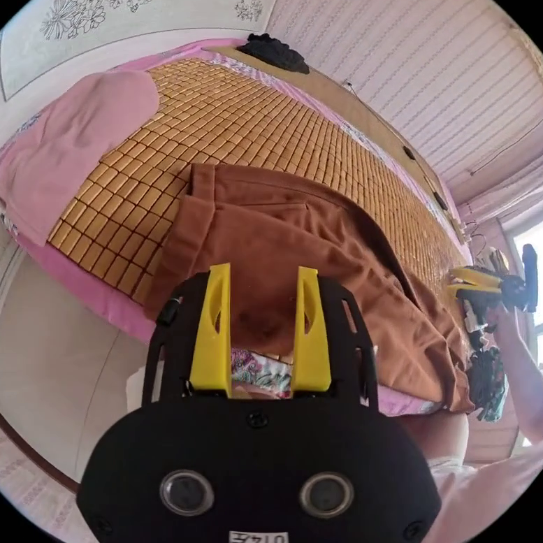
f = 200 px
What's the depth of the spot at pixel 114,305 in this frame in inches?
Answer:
8.6
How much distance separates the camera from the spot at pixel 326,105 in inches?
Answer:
29.7
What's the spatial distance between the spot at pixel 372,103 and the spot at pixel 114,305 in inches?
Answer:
85.5
